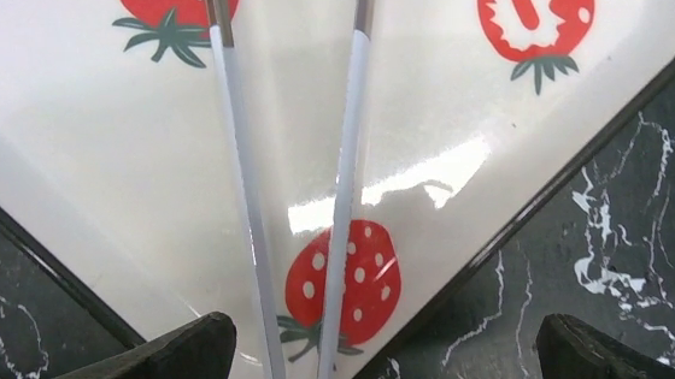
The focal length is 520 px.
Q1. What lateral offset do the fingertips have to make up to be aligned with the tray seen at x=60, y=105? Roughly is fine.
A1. 13 cm left, approximately.

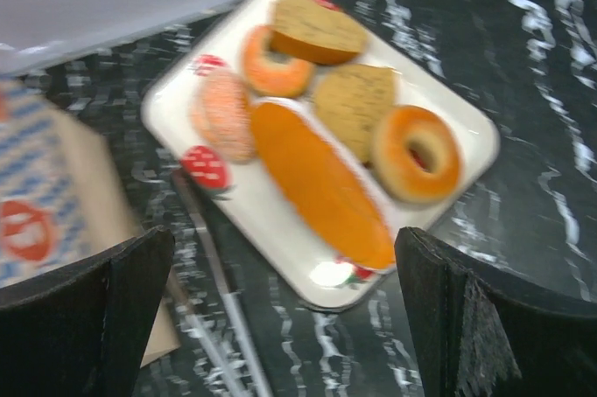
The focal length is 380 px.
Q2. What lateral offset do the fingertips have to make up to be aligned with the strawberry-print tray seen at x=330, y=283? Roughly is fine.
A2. 4 cm right, approximately.

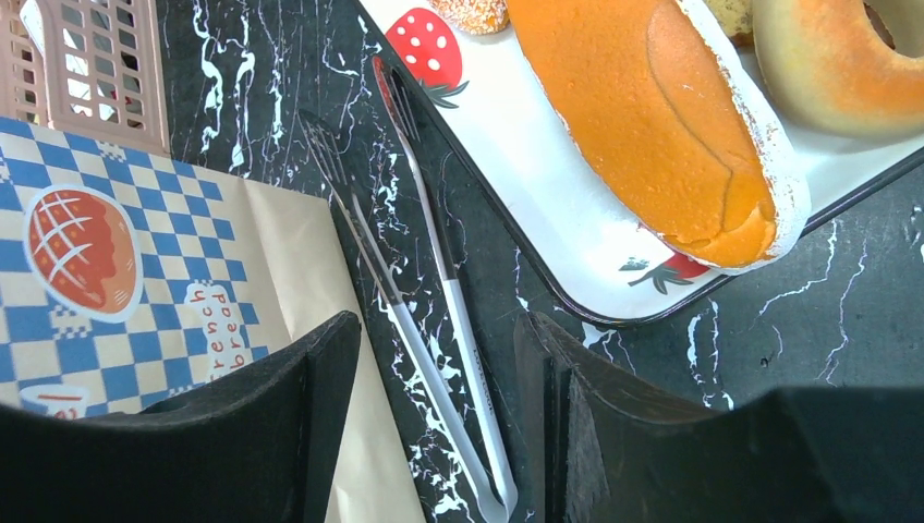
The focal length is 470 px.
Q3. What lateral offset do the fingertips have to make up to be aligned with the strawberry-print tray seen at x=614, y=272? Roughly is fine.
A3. 9 cm right, approximately.

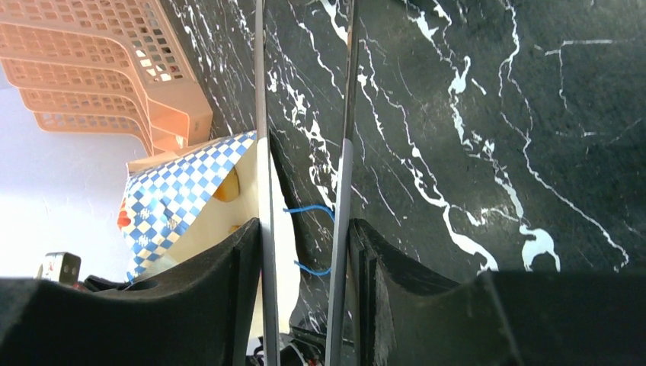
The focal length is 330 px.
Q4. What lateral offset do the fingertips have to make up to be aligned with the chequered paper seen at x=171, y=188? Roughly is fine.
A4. 18 cm left, approximately.

